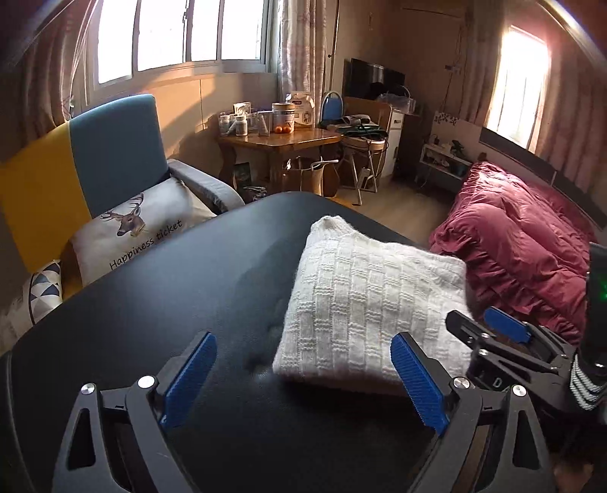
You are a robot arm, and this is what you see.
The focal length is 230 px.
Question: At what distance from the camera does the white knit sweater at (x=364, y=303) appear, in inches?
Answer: Estimated at 9.9 in.

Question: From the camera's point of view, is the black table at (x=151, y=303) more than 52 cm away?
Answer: no

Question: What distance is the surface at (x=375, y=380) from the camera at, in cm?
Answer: The camera is 21.9 cm from the surface at (x=375, y=380).

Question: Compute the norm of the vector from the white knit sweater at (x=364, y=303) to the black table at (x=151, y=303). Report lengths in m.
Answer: 0.326 m or so.

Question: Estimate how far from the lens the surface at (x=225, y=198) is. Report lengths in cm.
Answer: 61.0 cm.

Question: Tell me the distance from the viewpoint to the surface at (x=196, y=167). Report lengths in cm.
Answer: Close to 111.1 cm.

